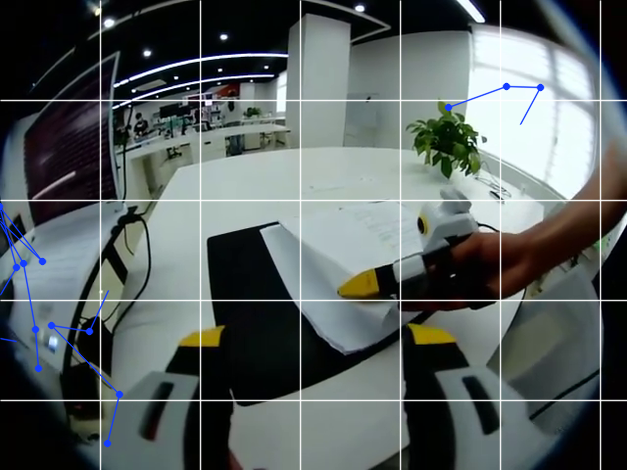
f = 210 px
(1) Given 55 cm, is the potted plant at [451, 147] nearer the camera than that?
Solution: No.
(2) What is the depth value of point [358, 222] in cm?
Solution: ~43.1 cm.
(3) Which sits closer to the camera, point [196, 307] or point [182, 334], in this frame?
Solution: Point [182, 334].
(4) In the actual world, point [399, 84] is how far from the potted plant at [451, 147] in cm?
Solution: ~246.8 cm.
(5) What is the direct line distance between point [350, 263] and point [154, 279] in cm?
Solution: ~34.3 cm.
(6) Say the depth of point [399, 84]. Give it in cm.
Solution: ~225.7 cm.
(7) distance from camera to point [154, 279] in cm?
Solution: ~27.2 cm.
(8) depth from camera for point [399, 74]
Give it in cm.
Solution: ~218.1 cm.
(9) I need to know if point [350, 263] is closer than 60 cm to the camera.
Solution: Yes.
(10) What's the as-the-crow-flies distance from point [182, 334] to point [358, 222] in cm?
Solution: ~38.0 cm.
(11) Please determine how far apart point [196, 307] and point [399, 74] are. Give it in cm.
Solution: ~344.2 cm.
